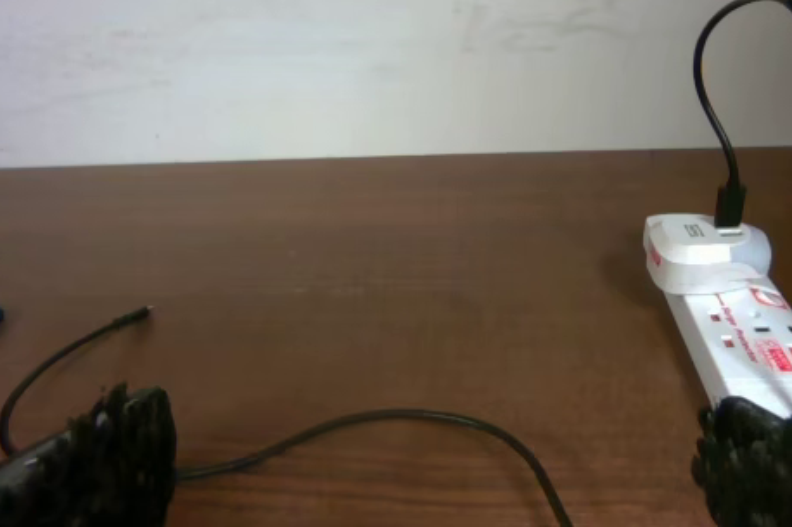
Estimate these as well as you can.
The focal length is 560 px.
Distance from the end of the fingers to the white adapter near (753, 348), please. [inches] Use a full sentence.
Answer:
The distance separating the white adapter near (753, 348) from the fingertips is 10.9 in.
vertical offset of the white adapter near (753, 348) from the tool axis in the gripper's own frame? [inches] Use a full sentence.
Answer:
The up/down offset of the white adapter near (753, 348) from the tool axis, in the end effector's frame, is 4.9 in down.
